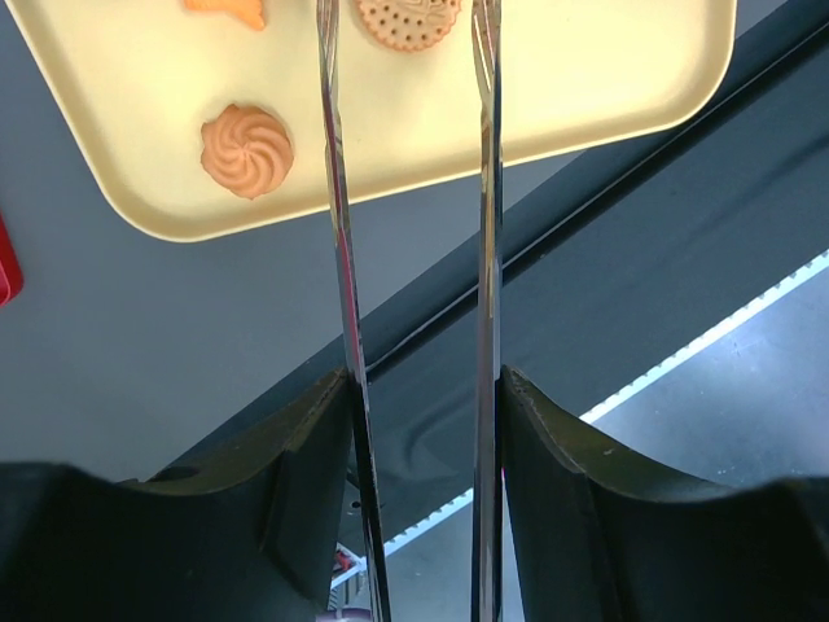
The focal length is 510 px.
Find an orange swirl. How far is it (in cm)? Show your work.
Position in the image: (245, 148)
Endpoints: (215, 181), (276, 120)
Span in pixels = √((276 - 215)² + (181 - 120)²) = 86 px
Physical span ≈ 4.1 cm
Distance = focal length × physical span / span in pixels = 510 × 4.1 / 86 = 24.3 cm
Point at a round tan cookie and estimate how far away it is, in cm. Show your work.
Position in the image: (408, 21)
Endpoints: (364, 26), (452, 26)
Span in pixels = 452 - 364 = 88 px
Physical span ≈ 3.9 cm
Distance = focal length × physical span / span in pixels = 510 × 3.9 / 88 = 22.6 cm
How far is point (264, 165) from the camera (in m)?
0.24
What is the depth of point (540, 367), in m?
0.32
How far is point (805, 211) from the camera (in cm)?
30.0
